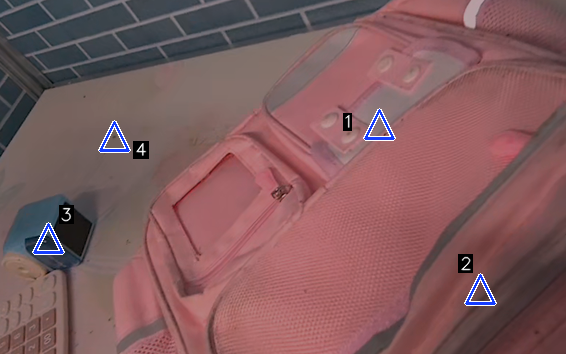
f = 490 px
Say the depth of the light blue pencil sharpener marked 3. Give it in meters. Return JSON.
{"answer_m": 0.504}
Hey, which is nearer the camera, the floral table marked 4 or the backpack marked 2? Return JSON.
{"answer": "backpack"}
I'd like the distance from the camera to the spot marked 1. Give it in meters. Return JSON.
{"answer_m": 0.366}
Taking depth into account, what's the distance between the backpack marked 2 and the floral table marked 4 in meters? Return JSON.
{"answer_m": 0.550}
